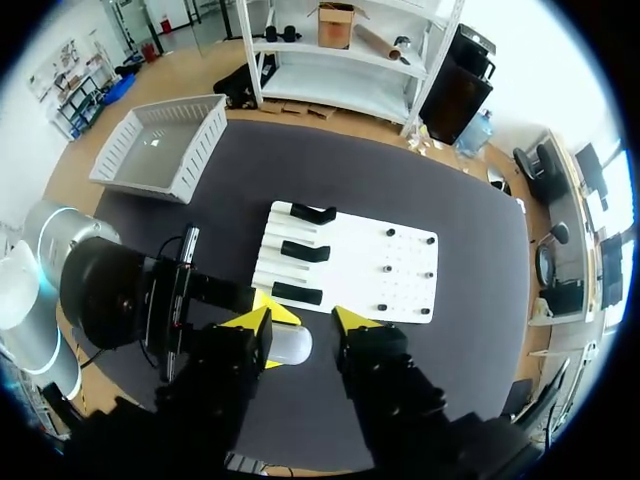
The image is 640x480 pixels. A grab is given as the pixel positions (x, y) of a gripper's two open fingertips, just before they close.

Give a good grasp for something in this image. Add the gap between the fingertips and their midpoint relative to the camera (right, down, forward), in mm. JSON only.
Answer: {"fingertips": [[294, 308], [300, 279]], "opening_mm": 42, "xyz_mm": [-14, 87, 293]}

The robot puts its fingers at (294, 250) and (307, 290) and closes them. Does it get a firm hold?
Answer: No

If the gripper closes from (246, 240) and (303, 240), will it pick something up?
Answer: No

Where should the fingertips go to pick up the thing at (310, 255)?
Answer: [[302, 268], [307, 240]]

